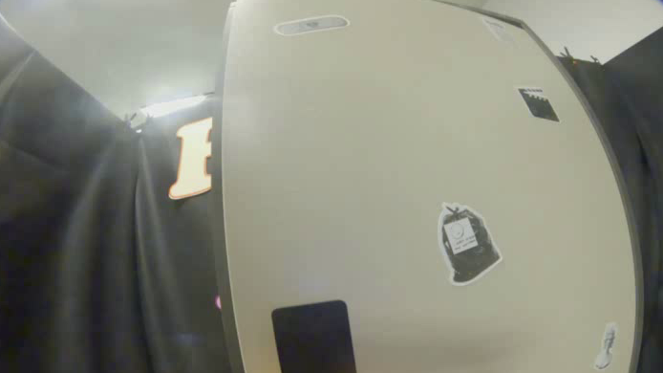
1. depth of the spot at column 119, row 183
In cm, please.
80.4 cm
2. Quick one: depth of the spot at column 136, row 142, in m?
0.943 m
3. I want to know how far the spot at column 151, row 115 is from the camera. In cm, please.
104.3 cm
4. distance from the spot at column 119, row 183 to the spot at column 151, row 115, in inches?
15.3 in
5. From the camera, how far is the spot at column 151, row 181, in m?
0.896 m
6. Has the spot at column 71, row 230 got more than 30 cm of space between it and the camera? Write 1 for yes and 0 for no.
1
